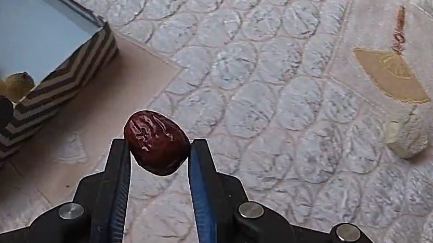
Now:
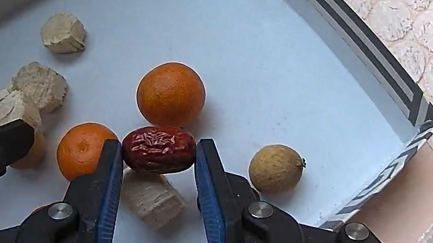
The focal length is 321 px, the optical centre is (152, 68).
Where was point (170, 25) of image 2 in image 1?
out of view
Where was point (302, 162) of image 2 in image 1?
[27, 75]
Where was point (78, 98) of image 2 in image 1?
out of view
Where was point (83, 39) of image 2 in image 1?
out of view
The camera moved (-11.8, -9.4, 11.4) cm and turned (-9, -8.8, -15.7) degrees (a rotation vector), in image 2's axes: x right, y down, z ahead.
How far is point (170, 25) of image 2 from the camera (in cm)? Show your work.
Same point in image 1: out of view, so can't triangulate
Depth ≈ 19.5 cm
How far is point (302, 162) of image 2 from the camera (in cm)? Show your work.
Same point in image 1: (27, 75)
Lens distortion: too large to triangulate
Depth ≈ 12.6 cm
